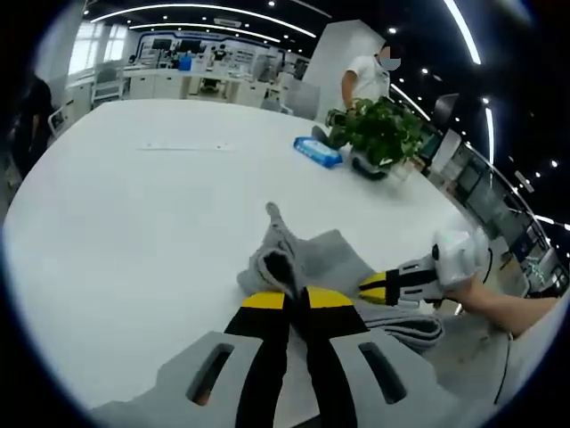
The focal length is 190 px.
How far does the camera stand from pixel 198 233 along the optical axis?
10.18 inches

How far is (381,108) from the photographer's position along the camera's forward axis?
56.9 cm

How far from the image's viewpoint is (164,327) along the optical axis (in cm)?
14.1

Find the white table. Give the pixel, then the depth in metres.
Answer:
(134, 223), 0.216 metres

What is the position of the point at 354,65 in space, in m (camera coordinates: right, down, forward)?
(0.547, -1.262, 1.269)

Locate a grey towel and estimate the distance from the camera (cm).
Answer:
(334,259), 31.1 cm

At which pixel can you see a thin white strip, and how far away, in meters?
(187, 145), 0.428 meters

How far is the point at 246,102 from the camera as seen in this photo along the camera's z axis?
2.35 m

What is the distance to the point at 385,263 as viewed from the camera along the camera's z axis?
35.2 centimetres

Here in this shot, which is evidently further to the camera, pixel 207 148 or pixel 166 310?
pixel 207 148

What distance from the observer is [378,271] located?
327 mm

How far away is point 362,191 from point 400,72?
5641 mm

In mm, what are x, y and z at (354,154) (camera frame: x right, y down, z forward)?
(227, -192, 645)

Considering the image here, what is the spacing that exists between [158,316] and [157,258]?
8.3 centimetres

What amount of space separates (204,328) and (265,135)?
2.058ft

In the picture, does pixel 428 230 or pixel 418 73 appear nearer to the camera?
pixel 428 230

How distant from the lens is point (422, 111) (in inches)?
160.20

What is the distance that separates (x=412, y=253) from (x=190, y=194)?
537mm

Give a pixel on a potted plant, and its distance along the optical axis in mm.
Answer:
[383,134], 567 mm

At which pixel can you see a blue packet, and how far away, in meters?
(318, 152), 0.616 meters

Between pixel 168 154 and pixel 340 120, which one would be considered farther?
pixel 340 120

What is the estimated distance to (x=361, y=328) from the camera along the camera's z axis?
2.41 inches
